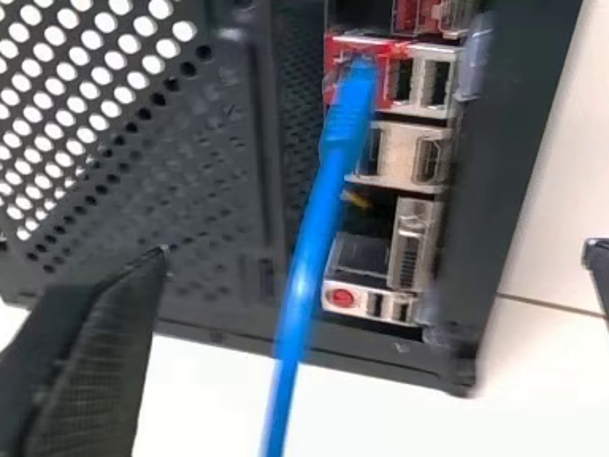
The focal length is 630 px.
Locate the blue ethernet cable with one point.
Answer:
[308, 286]

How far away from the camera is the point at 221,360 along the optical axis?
0.24m

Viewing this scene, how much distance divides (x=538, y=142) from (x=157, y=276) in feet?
0.34

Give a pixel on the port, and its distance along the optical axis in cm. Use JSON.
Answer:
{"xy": [344, 53], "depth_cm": 15.0}

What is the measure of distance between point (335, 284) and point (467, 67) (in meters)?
0.09

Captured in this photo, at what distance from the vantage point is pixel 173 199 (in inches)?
7.66

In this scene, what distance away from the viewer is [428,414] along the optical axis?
0.23 metres

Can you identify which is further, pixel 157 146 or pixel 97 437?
pixel 157 146

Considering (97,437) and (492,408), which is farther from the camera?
(492,408)

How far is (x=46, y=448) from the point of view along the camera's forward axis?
6.1 cm

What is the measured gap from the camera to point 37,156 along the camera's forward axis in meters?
0.20

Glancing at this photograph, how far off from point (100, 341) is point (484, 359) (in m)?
0.20

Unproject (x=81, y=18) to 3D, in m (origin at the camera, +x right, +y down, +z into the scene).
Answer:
(-0.056, -0.053, 0.157)

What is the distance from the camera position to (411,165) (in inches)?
6.76

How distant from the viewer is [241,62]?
0.508 feet

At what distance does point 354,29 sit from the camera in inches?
5.82

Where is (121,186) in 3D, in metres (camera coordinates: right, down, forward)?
(-0.057, -0.013, 0.197)

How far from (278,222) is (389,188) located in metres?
0.04

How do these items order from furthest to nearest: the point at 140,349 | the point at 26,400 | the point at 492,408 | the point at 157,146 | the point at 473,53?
the point at 492,408, the point at 157,146, the point at 473,53, the point at 140,349, the point at 26,400
